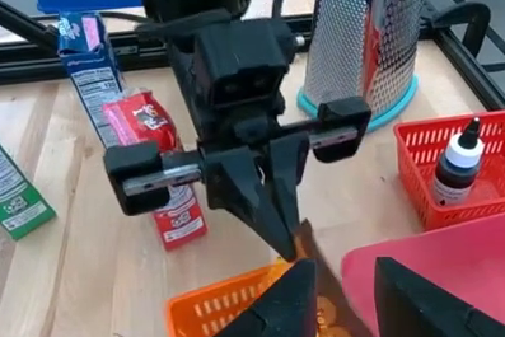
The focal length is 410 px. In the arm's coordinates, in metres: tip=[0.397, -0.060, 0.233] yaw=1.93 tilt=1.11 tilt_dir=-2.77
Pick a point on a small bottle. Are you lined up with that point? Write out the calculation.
Small bottle: at (458, 163)
Spot straight below the gripper: below the picture
Gap right in the picture ≈ 0.114 m
Gap up in the picture ≈ 0.193 m
Picture right, in the arm's axes = (cos(yaw), sin(yaw)) = (cos(1.93), sin(1.93)) = (-0.352, 0.936)
Picture up, in the arm's axes = (-sin(yaw), cos(yaw)) = (-0.936, -0.352)
Move = gap right · picture right + gap up · picture up = 0.114 · (-0.352, 0.936) + 0.193 · (-0.936, -0.352) = (-0.221, 0.039) m
New position = tip + move = (0.397, -0.060) + (-0.221, 0.039) = (0.176, -0.021) m
Distance to move = √((-0.221)² + 0.039²) = 0.224 m
Lined up (within 0.02 m)? 0.224 ≥ 0.02, so no
